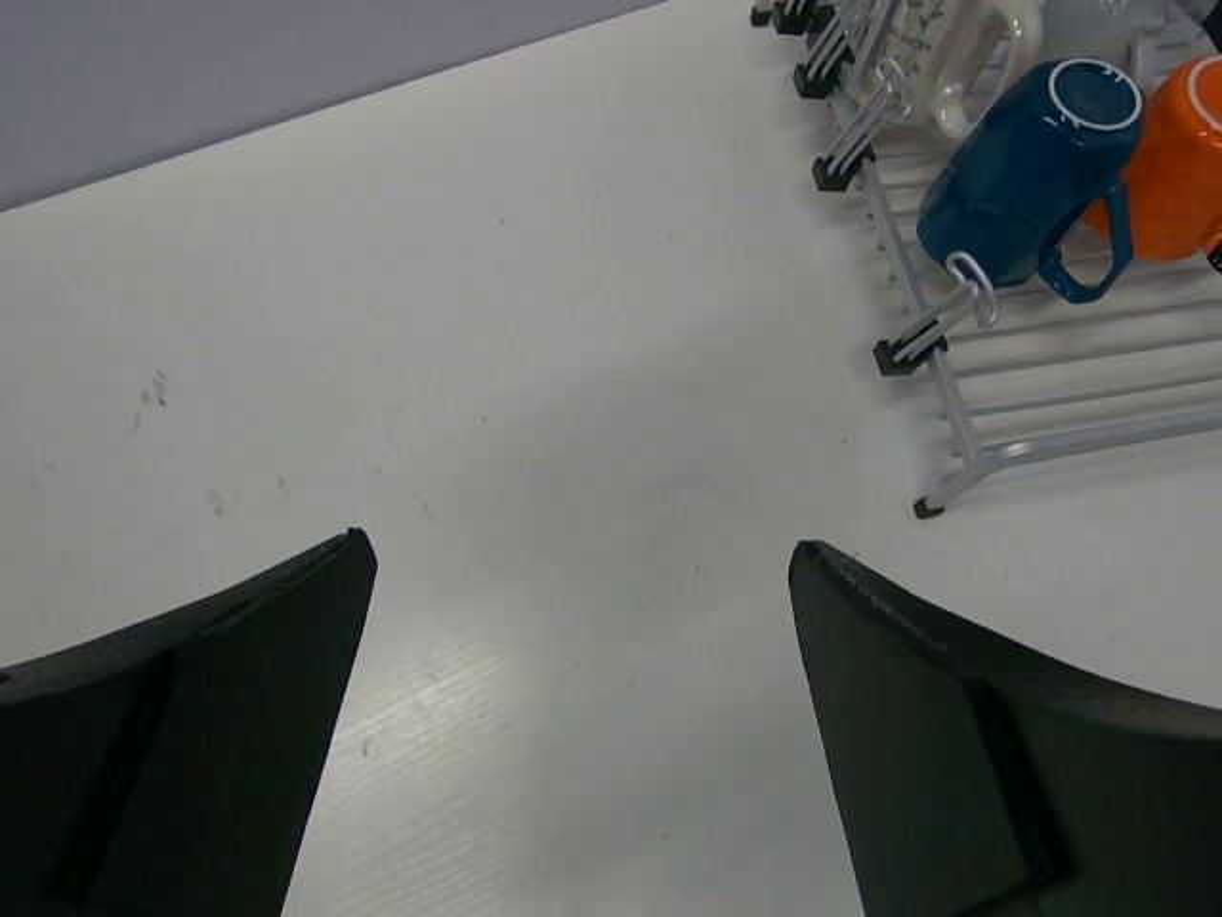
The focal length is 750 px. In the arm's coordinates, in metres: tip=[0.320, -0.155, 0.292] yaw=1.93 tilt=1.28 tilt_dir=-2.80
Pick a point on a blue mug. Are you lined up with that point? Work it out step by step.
Blue mug: at (1051, 151)
Going straight down, the gripper lands at: (573, 692)
Error right in the picture: about 0.233 m
Error up in the picture: about 0.252 m
Picture right, in the arm's axes = (cos(yaw), sin(yaw)) = (cos(1.93), sin(1.93)) = (-0.352, 0.936)
Picture up, in the arm's axes = (-sin(yaw), cos(yaw)) = (-0.936, -0.352)
Move = error right * picture right + error up * picture up = 0.233 * (-0.352, 0.936) + 0.252 * (-0.936, -0.352) = (-0.318, 0.129) m
Target = tip + move = (0.320, -0.155) + (-0.318, 0.129) = (0.002, -0.026) m
Length of the move = sqrt((-0.318)^2 + 0.129^2) = 0.343 m
Lined up (within 0.02 m)? 0.343 >= 0.02, so no
